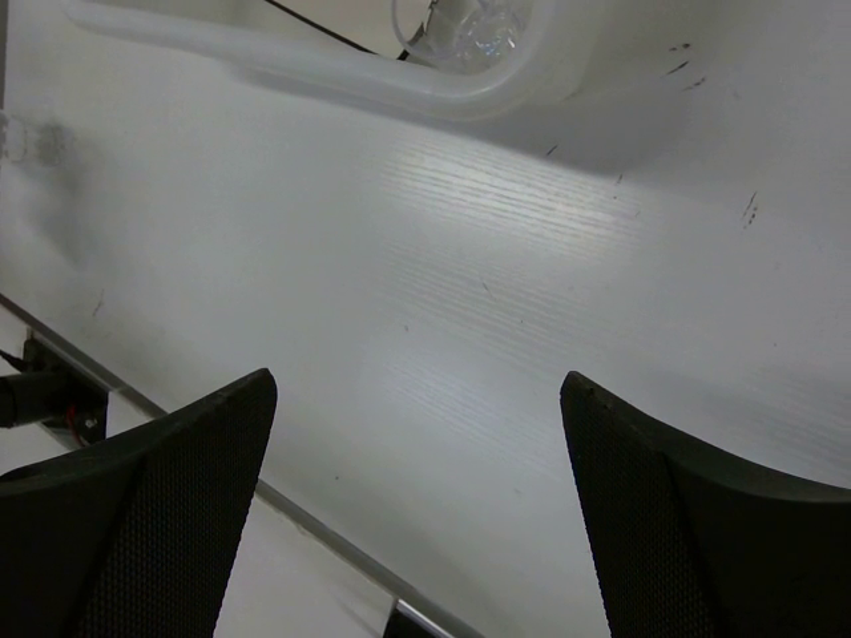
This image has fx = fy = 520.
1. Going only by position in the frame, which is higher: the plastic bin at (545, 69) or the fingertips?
In the frame, the plastic bin at (545, 69) appears higher than the fingertips.
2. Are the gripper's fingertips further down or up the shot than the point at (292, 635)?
In the shot, the gripper's fingertips appear further up.
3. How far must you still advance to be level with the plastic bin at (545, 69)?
The plastic bin at (545, 69) is 12.4 centimetres ahead.
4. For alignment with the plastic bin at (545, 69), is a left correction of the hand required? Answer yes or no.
No
